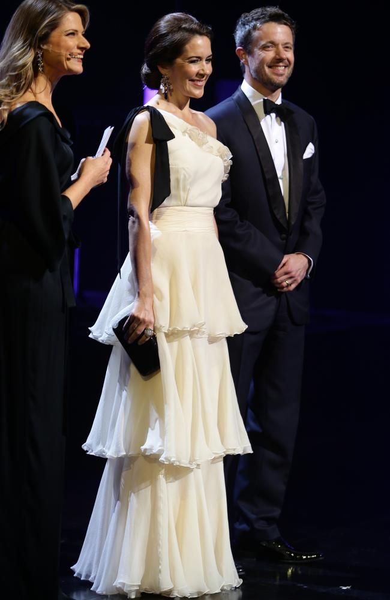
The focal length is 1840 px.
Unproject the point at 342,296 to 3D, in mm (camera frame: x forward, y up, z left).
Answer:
(19859, 42, -1598)

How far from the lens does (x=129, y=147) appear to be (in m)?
5.91

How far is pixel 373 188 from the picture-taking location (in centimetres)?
1925

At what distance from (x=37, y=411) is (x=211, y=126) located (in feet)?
5.96

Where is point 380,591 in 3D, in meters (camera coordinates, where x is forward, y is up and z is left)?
(6.03, -0.96, -0.61)

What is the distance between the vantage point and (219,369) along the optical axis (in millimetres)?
6207

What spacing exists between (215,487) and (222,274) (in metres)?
0.72

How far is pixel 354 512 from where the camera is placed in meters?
7.72

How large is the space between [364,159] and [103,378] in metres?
6.97

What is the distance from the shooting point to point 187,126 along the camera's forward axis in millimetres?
6098

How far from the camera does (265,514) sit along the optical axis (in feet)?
22.8

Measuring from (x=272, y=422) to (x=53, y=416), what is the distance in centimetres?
204

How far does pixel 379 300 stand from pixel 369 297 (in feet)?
0.41

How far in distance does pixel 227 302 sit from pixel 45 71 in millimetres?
1392

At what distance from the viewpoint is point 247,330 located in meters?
6.78

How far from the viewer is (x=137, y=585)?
5.76 m

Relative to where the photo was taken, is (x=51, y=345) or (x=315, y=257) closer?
(x=51, y=345)

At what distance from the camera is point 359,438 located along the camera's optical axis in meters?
10.3

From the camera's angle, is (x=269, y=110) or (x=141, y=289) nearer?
(x=141, y=289)

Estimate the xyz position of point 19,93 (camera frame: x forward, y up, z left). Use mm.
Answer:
(5016, 563, 479)
